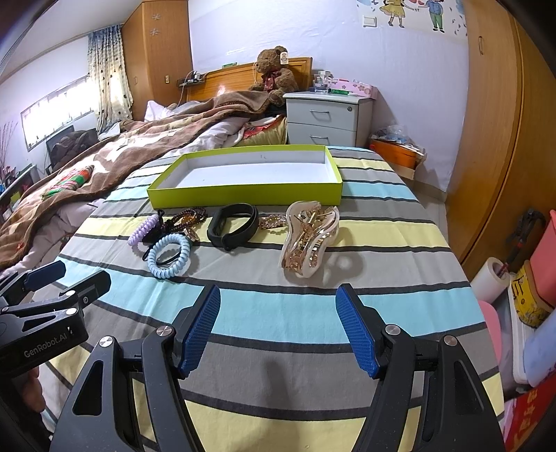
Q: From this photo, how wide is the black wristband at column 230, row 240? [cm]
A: 6.0 cm
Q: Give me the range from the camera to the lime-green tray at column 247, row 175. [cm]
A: 34.7 cm
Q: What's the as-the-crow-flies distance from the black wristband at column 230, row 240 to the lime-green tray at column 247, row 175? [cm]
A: 17.0 cm
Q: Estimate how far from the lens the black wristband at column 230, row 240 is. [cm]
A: 21.3 cm
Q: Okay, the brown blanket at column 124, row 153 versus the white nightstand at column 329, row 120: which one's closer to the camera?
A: the brown blanket
